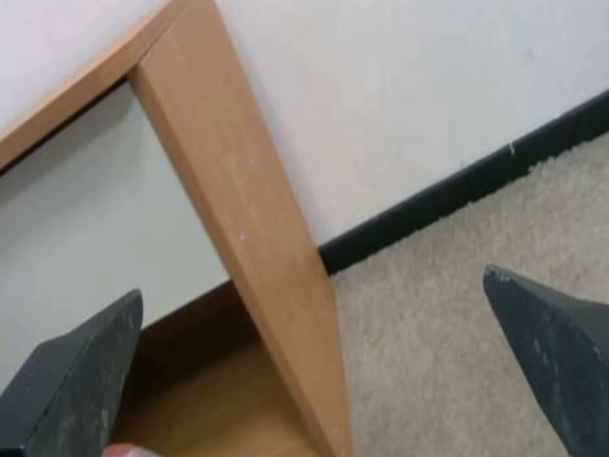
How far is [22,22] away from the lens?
609 millimetres

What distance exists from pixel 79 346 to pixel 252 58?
0.609m

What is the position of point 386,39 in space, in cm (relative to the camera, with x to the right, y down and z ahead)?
(12.6, -21.9, 66.9)

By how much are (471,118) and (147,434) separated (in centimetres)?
65.1

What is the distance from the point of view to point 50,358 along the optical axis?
8.9cm

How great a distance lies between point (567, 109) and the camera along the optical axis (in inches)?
29.22

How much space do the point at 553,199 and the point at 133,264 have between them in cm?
64.7

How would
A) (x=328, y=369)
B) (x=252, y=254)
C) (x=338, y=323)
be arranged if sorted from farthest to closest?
(x=338, y=323)
(x=328, y=369)
(x=252, y=254)

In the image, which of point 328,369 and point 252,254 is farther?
point 328,369

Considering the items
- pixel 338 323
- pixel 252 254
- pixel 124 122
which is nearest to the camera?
pixel 124 122

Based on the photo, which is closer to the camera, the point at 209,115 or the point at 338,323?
the point at 209,115

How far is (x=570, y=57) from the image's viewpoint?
0.707 metres

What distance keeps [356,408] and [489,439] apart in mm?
180

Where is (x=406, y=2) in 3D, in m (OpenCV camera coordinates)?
(0.152, -0.254, 0.651)

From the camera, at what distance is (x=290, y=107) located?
69.8 cm

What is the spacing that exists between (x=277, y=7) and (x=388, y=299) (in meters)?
0.394

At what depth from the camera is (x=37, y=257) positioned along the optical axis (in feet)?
1.172

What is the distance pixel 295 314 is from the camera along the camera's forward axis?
492 mm

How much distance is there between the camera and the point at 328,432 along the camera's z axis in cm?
47.9

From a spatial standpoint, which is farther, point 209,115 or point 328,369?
point 328,369

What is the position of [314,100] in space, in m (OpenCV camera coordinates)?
(0.016, -0.156, 0.697)

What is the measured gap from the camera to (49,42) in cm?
62.2

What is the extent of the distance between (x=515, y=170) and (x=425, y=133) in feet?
0.593
